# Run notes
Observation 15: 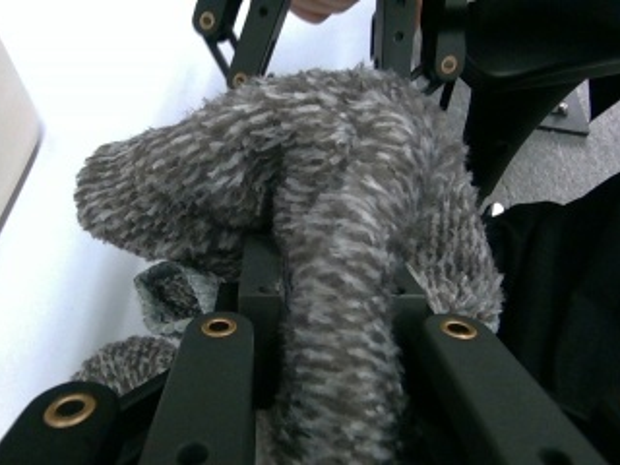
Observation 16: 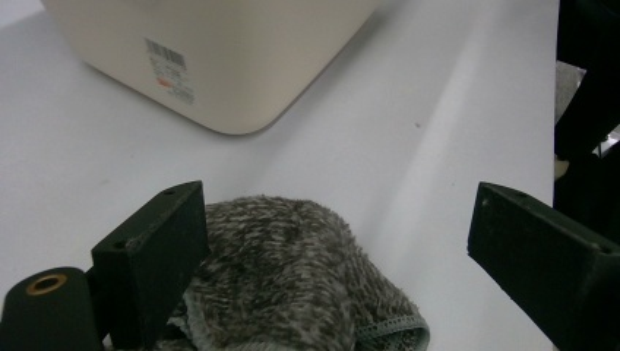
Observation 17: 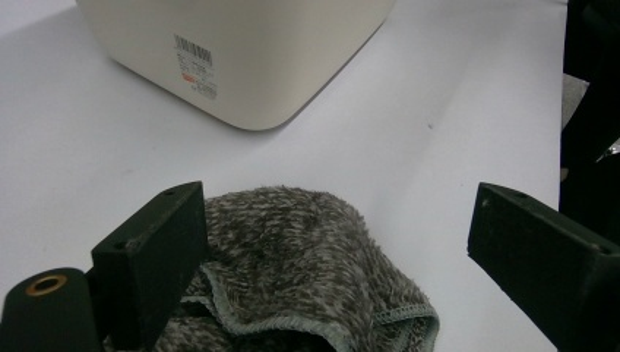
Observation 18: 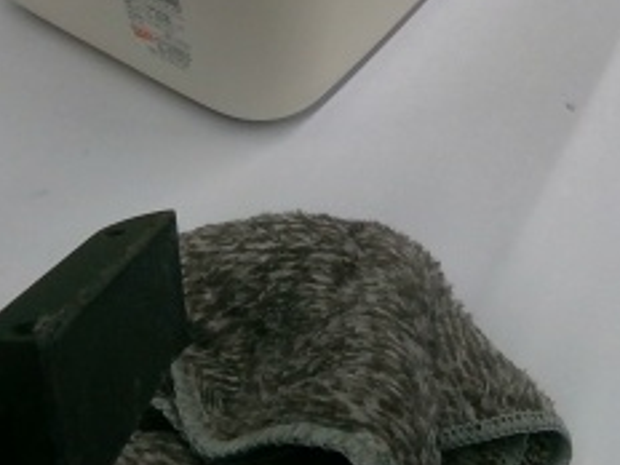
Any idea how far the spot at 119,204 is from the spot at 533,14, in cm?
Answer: Measured in 3D, the distance from the spot at 119,204 to the spot at 533,14 is 21.5cm.
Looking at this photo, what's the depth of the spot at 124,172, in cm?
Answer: As far as I can tell, the spot at 124,172 is 22.3cm from the camera.
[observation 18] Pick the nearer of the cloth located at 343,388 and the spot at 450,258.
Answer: Of the spot at 450,258 and the cloth located at 343,388, the one nearer the lens is the cloth located at 343,388.
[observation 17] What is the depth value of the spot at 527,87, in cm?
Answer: The spot at 527,87 is at a depth of 29.8cm.
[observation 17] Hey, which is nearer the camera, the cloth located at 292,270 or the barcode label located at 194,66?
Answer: Out of the cloth located at 292,270 and the barcode label located at 194,66, closest to the camera is the cloth.
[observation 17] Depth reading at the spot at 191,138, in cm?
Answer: The depth of the spot at 191,138 is 21.3cm.
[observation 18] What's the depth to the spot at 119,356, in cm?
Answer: The spot at 119,356 is at a depth of 7.8cm.
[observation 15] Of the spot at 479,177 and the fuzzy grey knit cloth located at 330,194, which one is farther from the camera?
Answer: Seen from the camera, of the fuzzy grey knit cloth located at 330,194 and the spot at 479,177 the further one is the spot at 479,177.
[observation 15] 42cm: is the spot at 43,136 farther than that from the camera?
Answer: No
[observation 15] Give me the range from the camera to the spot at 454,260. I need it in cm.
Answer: Relative to the camera, the spot at 454,260 sits at a depth of 9.9cm.
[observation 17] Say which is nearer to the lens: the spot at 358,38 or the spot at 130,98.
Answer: In the depth comparison of the spot at 358,38 and the spot at 130,98, the closer one is the spot at 130,98.
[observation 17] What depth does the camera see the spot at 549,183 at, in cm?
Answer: The camera sees the spot at 549,183 at a depth of 23.2cm.
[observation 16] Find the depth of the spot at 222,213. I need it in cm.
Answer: The spot at 222,213 appears at a camera distance of 13.9cm.
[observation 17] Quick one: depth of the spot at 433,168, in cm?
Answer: Seen from the camera, the spot at 433,168 lies at a depth of 22.6cm.
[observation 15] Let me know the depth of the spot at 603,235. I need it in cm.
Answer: The camera is separated from the spot at 603,235 by 35.2cm.
